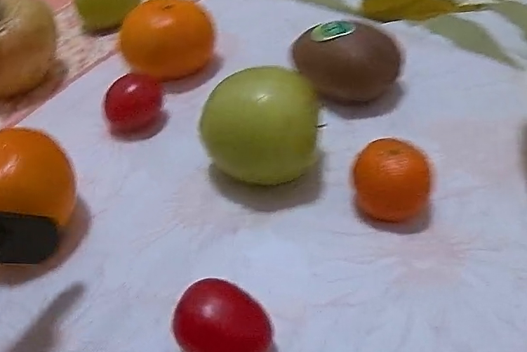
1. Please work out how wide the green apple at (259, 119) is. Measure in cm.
5.2
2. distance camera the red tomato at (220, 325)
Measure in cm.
17.1
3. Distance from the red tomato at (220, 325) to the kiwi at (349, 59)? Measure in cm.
15.9
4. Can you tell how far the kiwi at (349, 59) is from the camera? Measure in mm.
254
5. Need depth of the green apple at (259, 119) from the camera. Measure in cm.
20.9
